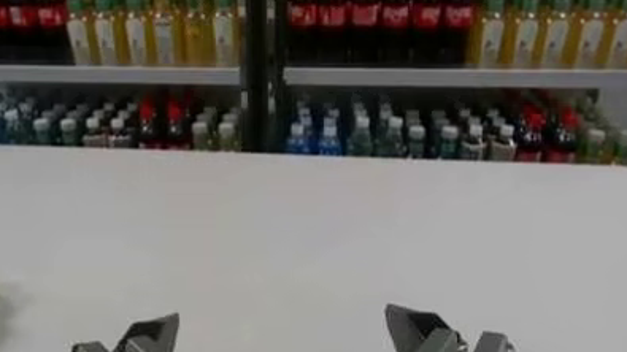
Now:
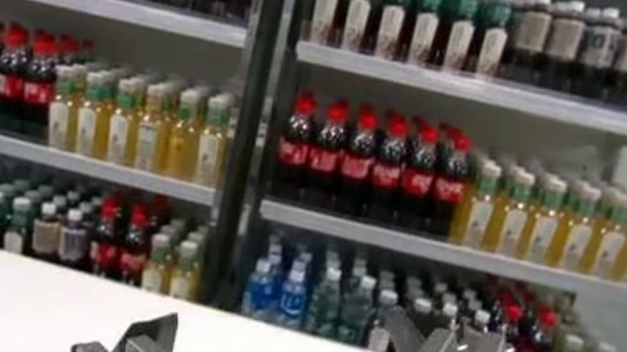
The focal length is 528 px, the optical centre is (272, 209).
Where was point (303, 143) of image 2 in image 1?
[311, 3]
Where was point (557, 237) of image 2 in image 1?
[570, 38]
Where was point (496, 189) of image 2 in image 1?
[504, 5]
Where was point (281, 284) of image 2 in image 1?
[317, 142]
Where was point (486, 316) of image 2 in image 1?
[510, 129]
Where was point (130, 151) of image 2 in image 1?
[152, 51]
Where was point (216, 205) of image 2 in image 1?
[243, 82]
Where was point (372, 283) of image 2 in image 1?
[399, 121]
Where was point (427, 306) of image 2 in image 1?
[454, 132]
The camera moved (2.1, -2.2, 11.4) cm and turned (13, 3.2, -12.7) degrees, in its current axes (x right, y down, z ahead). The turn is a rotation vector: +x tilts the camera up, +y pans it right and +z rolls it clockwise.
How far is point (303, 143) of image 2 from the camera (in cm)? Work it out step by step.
In image 1: (311, 3)
Lens distortion: small
With the camera's turn undone = (311, 3) rotated by (-13, -3.2, 12.7) degrees = (309, 141)
Disparity in x = 309 - 303 = 6 px, too small to triangulate
Depth by eye ~ 119.0 cm
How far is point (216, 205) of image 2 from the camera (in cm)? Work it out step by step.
In image 1: (243, 82)
Lens distortion: small
With the camera's turn undone = (243, 82) rotated by (-13, -3.2, 12.7) degrees = (230, 197)
Disparity in x = 230 - 216 = 14 px
Pixels from centre = 230 - 272 = -42 px
Depth = (focal length * move right - pixels from centre * move ahead) / disparity = (528 * 2.1 - (-42) * 11.4) / 14 = (1108.8 - (-478.8)) / 14 = 1587.6 / 14 = 113.4 cm
